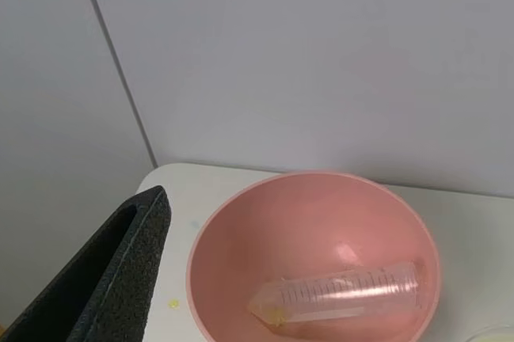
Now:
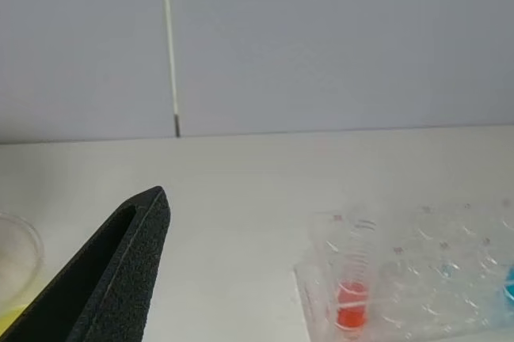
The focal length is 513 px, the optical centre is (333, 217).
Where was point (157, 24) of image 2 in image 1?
out of view
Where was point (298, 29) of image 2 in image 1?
out of view
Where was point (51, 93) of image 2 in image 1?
[505, 146]
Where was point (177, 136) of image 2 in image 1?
out of view
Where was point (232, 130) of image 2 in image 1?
out of view
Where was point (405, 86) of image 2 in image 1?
out of view
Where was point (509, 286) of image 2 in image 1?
out of view
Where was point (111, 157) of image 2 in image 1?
out of view
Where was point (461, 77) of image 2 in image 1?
out of view
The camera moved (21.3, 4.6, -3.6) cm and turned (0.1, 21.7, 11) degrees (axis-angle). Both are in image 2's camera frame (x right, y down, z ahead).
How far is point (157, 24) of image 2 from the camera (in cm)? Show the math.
In image 1: out of view, so can't triangulate
Depth ~ 41.9 cm
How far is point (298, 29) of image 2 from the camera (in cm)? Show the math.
In image 1: out of view, so can't triangulate
Depth ~ 45.4 cm
